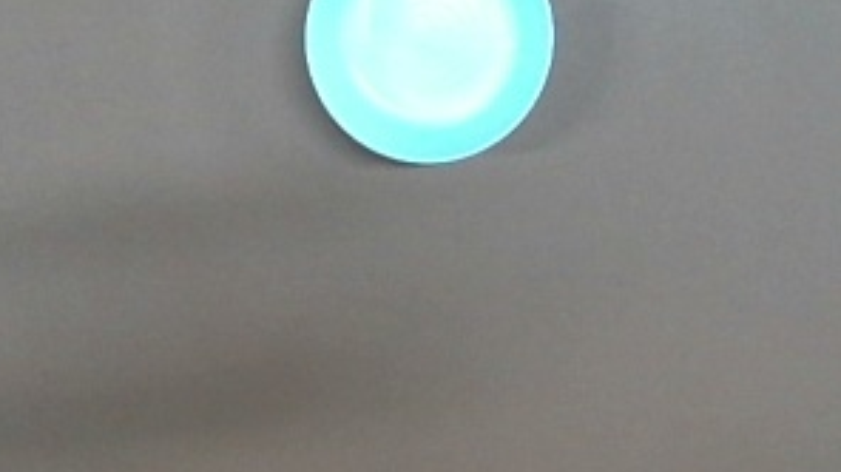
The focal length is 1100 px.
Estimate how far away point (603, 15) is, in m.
0.571
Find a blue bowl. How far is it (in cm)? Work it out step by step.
Location: (427, 41)
Edge pixels: (305, 38), (555, 38)
Apparent size = 555 - 305 = 250 px
Real size ≈ 12.4 cm
Depth = focal length × real size / apparent size = 1100 × 12.4 / 250 = 54.6 cm
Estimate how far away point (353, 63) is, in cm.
57.0
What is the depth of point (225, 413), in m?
0.627
